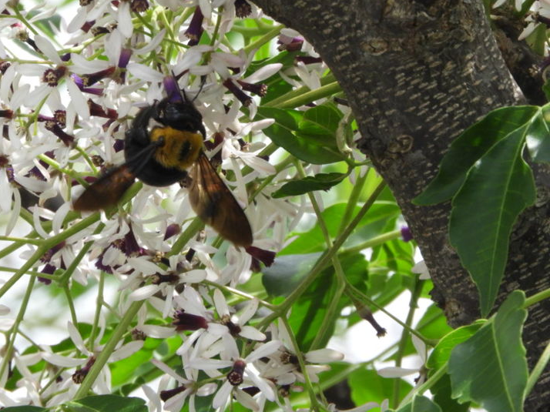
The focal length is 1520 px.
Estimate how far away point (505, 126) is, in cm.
22.5
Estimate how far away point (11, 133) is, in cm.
27.3
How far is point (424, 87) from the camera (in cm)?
23.7
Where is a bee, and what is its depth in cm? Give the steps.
Pixel: (168, 165)
Opposite edges: (125, 140), (250, 226)
Size in pixels = sqrt((250 - 125)^2 + (226 - 140)^2) = 152 px
Real size ≈ 2.7 cm
Distance = focal length * real size / size in pixels = 1520 * 2.7 / 152 = 27.0 cm
